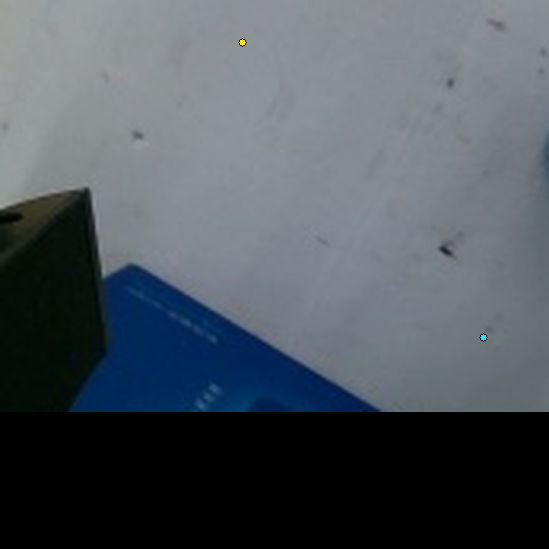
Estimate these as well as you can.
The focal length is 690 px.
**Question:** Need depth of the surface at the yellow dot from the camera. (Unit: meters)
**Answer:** 0.320

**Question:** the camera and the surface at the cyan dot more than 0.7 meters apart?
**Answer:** no

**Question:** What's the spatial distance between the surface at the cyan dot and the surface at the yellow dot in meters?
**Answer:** 0.177

